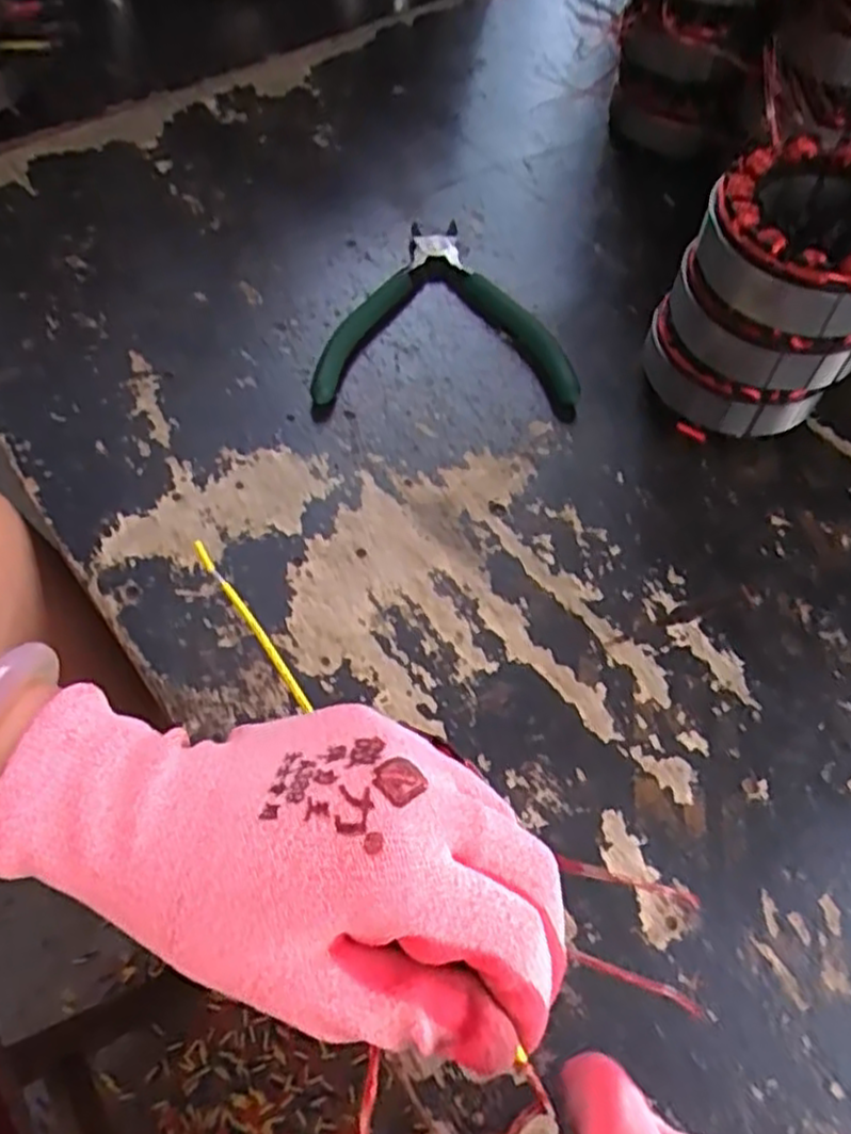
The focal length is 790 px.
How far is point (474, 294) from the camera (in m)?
0.419
